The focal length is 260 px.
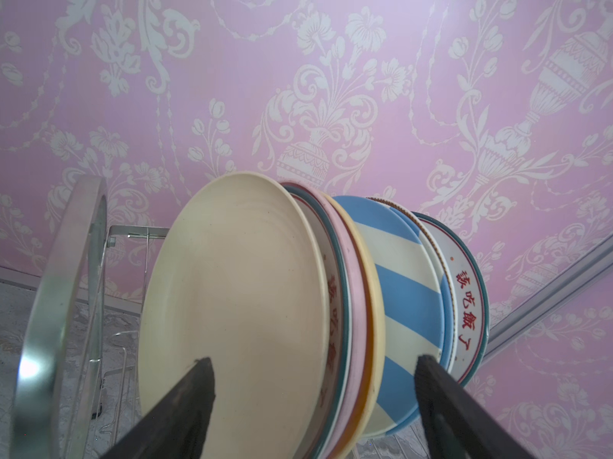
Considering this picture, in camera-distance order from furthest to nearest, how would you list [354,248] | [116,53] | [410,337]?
[116,53], [410,337], [354,248]

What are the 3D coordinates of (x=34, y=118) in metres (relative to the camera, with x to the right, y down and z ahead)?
(-0.384, -0.148, 0.373)

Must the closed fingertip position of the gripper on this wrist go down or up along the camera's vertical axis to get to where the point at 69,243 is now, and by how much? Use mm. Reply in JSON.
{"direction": "up", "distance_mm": 42}

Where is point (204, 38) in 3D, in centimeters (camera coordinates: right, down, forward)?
(-12.8, -22.6, 32.4)

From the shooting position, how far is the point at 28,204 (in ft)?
1.46

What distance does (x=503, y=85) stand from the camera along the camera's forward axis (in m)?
0.35

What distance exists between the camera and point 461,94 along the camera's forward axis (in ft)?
1.17

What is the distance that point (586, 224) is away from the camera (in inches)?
18.55

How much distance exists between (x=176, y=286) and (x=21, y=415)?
14.0 centimetres

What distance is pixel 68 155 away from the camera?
401 mm

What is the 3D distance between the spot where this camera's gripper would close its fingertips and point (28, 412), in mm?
111

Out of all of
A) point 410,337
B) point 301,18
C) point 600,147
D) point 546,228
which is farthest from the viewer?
point 546,228

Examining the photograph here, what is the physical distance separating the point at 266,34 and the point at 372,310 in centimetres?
33.5

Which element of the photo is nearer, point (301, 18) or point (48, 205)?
point (301, 18)

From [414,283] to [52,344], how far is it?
0.707ft

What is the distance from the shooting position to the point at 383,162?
0.41 metres

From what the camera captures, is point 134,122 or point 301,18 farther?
point 134,122

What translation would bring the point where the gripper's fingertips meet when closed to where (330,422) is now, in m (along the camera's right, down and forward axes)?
(0.011, 0.044, 0.037)

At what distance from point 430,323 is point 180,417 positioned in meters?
0.18

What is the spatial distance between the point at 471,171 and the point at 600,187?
0.24 m

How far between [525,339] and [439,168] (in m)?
0.48

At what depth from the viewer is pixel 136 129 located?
0.38 m

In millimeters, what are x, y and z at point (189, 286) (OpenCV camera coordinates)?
(-105, 48, 236)

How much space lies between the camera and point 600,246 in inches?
19.26

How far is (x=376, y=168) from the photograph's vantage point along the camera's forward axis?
413 millimetres

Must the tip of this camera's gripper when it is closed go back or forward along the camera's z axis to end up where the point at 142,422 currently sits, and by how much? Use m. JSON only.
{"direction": "back", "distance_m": 0.026}

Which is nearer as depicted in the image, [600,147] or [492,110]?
[492,110]
